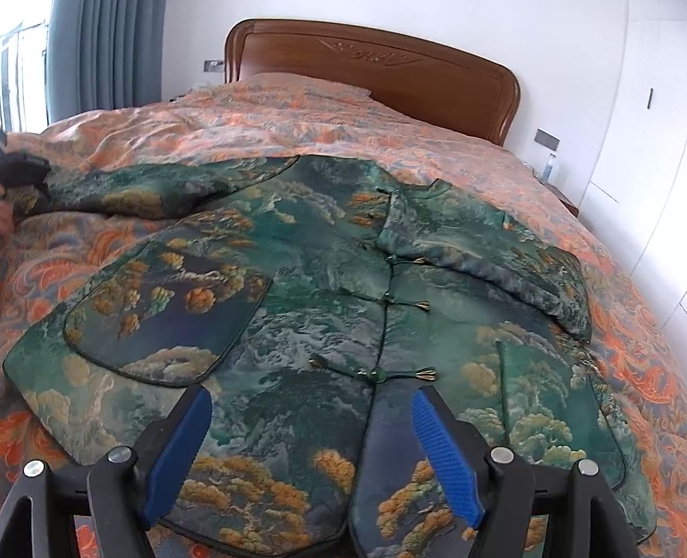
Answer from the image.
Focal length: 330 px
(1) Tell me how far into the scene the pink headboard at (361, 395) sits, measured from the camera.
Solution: I can't tell, because I don't see any pink headboard.
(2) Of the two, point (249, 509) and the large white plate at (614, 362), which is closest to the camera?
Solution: I can't tell, because I don't see any large white plate.
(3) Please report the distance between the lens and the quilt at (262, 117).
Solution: 93.5 centimetres
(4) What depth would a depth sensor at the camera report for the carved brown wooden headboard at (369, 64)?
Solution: 153.9 centimetres
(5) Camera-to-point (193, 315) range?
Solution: 21.3 centimetres
